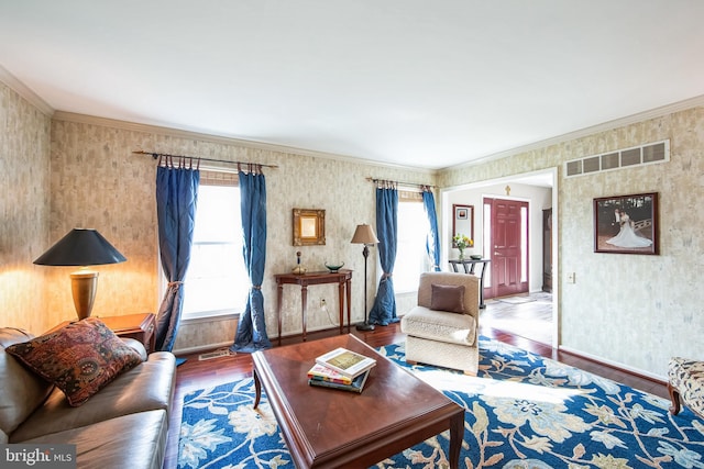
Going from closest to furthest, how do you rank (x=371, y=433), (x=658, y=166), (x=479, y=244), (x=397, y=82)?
(x=371, y=433), (x=397, y=82), (x=658, y=166), (x=479, y=244)

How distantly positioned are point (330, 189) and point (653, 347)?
12.6 feet

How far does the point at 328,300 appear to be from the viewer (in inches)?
165

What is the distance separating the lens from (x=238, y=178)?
3.55 meters

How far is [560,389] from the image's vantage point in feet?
8.39

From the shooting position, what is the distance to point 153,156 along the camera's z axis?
10.2ft

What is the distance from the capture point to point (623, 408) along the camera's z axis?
226cm

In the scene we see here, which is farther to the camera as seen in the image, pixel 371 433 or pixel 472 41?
pixel 472 41

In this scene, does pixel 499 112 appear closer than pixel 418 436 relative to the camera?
No

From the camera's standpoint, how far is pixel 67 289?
285 centimetres

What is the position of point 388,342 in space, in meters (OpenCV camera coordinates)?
(0.46, 1.35, 3.70)

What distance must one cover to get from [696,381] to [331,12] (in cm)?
315

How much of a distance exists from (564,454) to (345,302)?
9.55ft

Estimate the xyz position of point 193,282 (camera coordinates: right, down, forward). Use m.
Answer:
(-1.85, 0.56, 3.43)

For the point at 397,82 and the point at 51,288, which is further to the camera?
the point at 51,288

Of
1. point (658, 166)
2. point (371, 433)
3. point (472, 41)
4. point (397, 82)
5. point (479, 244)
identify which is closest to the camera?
point (371, 433)

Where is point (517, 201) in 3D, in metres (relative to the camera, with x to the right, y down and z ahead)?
(3.74, -0.74, 6.66)

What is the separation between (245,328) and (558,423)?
310 centimetres

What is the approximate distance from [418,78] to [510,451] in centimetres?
257

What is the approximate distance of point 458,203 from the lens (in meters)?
5.84

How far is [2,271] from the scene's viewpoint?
2.07 metres

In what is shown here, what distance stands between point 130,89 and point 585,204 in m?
4.48

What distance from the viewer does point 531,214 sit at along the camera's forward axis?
6805 mm
